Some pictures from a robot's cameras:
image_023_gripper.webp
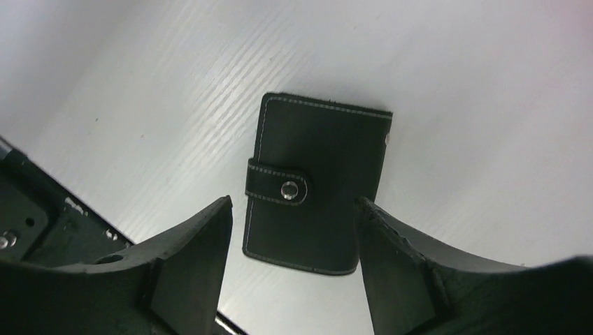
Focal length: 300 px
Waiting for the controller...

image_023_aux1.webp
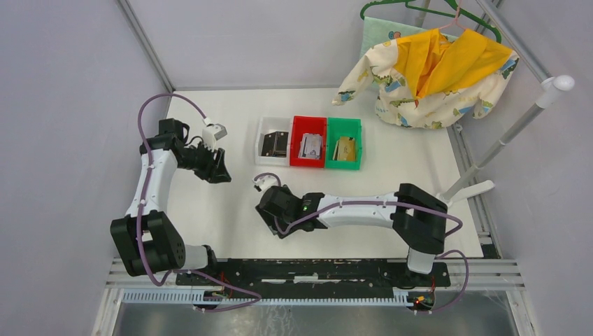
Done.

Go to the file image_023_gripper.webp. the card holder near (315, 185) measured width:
0.077m
